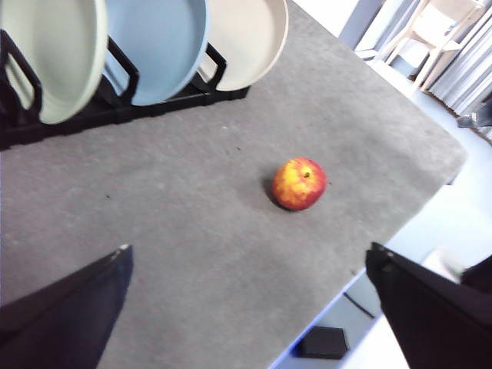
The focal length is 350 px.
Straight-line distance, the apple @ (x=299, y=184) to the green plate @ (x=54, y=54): 34.0 cm.
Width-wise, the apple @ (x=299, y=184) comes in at 7.8 cm.
